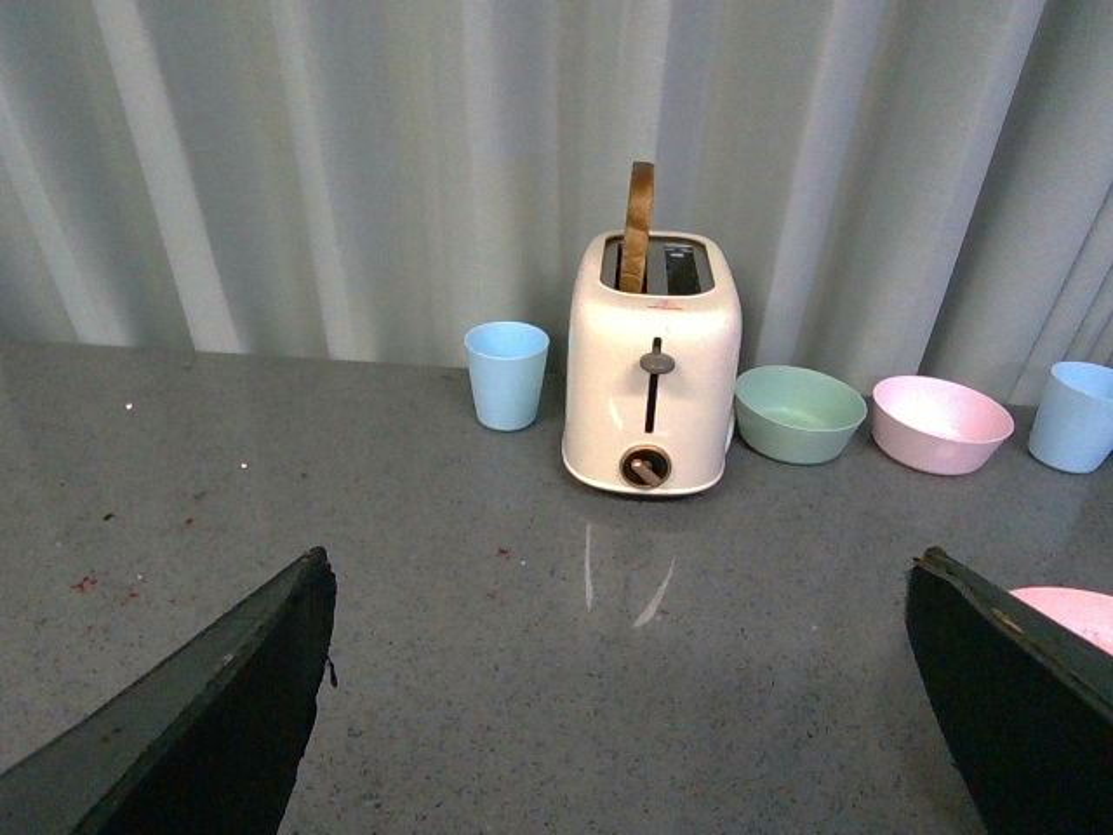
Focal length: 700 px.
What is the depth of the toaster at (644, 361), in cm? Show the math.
Real size: about 12.6 cm
Endpoints: (568, 355), (736, 370)
Apparent size = sqrt((736 - 568)^2 + (370 - 355)^2) = 169 px
Distance from the camera = focal length * real size / apparent size = 700 * 12.6 / 169 = 52.2 cm
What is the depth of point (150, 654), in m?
0.426
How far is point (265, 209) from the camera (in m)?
0.720
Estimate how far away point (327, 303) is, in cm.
74.5
